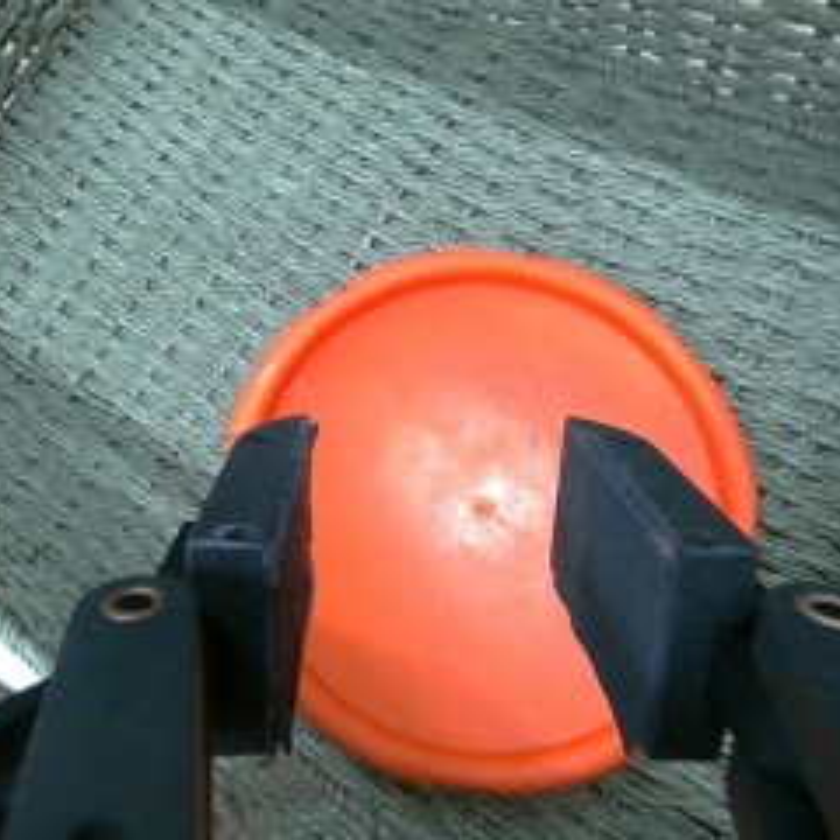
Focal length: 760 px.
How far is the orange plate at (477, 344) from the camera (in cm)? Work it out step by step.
Physical span ≈ 15.7 cm
Edges: (441, 253), (577, 782)
Span in the image = √((577 - 441)² + (782 - 253)²) = 546 px
Depth = focal length · physical span / span in the image = 760 · 15.7 / 546 = 21.9 cm
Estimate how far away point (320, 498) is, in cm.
23.4
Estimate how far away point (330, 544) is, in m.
0.230
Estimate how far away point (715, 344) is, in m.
0.233
